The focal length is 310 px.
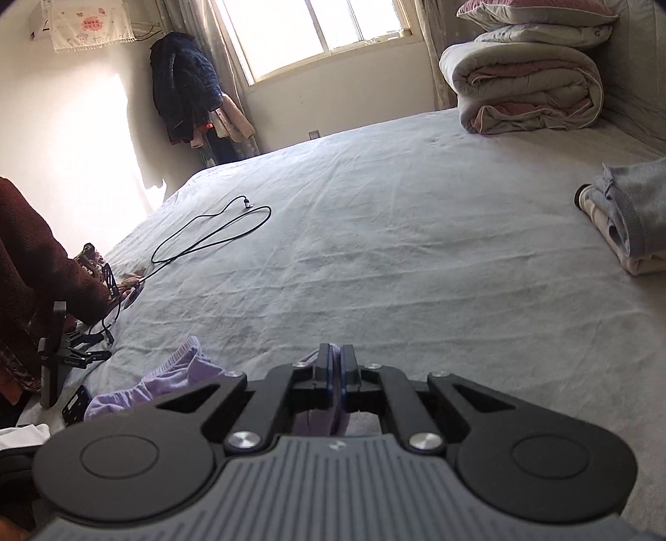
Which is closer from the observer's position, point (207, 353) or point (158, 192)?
point (207, 353)

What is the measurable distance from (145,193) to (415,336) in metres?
2.281

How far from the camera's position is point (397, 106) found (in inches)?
81.78

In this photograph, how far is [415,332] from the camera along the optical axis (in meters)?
0.302

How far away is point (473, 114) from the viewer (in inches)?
30.09

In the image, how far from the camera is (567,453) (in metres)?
0.042

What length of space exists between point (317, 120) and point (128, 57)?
1.736 metres

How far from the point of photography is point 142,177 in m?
1.877

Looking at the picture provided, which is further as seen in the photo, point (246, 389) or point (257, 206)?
point (257, 206)

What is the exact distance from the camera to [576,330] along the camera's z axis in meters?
0.226

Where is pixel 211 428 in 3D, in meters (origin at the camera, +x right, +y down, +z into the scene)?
(-0.029, 0.036, 0.063)

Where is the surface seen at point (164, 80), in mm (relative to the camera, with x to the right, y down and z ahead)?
(-1310, -1506, 1756)

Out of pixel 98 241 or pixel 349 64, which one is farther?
pixel 349 64

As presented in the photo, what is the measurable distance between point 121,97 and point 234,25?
3.683 feet

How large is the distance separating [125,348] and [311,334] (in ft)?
1.153

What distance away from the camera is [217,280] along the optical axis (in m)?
0.528

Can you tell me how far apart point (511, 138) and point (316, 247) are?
1.983ft

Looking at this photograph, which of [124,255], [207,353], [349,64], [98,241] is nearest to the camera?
[207,353]

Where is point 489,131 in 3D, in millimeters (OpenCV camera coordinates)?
(443, -415, 738)

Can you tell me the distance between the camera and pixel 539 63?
1.876 ft

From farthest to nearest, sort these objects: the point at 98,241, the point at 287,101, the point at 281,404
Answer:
the point at 287,101, the point at 98,241, the point at 281,404

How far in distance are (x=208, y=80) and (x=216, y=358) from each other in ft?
7.530

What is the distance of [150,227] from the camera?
1136mm
